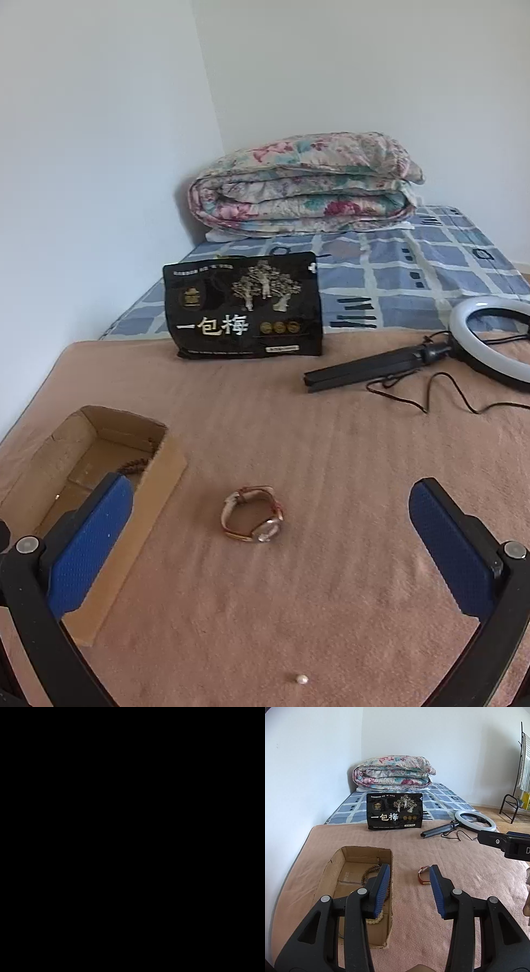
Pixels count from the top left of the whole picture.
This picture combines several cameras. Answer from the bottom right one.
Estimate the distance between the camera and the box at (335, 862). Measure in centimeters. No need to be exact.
33cm
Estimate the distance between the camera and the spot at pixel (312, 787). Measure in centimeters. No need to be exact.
49cm
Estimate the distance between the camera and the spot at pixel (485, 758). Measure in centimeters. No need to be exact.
120cm
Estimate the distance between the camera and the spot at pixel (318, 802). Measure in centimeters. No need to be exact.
56cm
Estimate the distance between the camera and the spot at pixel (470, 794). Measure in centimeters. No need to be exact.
158cm
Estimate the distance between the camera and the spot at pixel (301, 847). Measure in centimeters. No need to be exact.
43cm
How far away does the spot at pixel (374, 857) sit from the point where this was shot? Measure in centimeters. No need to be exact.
37cm
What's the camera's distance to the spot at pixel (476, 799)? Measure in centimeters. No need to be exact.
163cm
